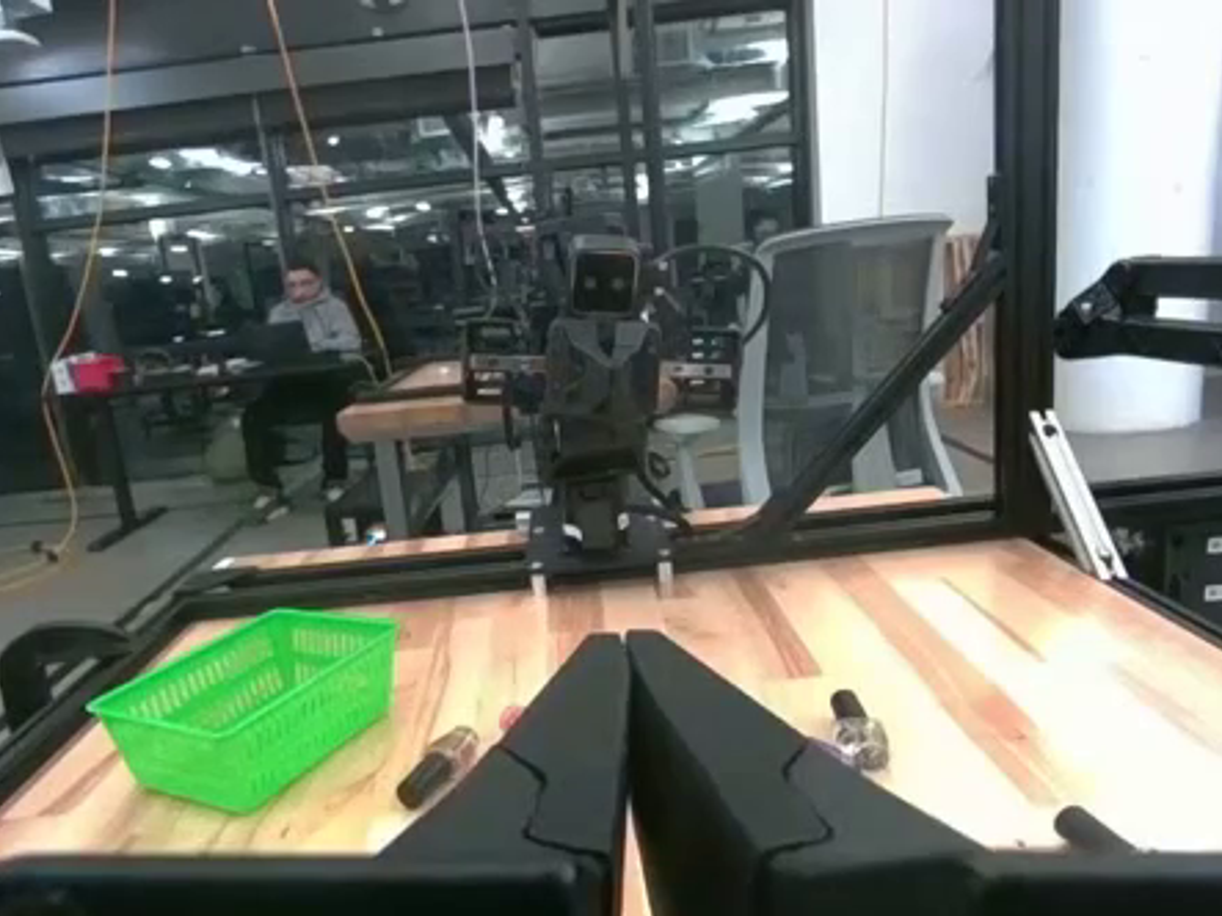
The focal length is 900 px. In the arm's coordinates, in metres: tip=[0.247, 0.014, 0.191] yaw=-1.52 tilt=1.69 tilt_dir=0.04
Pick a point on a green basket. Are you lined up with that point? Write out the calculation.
Green basket: pixel (302, 704)
Where the gripper would land, going straight down: below the picture
Error right in the picture ≈ -0.166 m
Error up in the picture ≈ 0.355 m
Picture right, in the arm's axes = (cos(yaw), sin(yaw)) = (cos(-1.52), sin(-1.52)) = (0.051, -0.999)
Picture up, in the arm's axes = (-sin(yaw), cos(yaw)) = (0.999, 0.051)
Move = error right × picture right + error up × picture up = -0.166 × (0.051, -0.999) + 0.355 × (0.999, 0.051) = (0.346, 0.184) m
Goal = tip + move = (0.247, 0.014) + (0.346, 0.184) = (0.593, 0.198) m
Distance to move = √(0.346² + 0.184²) = 0.392 m
Lined up (within 0.02 m)? 0.392 ≥ 0.02, so no
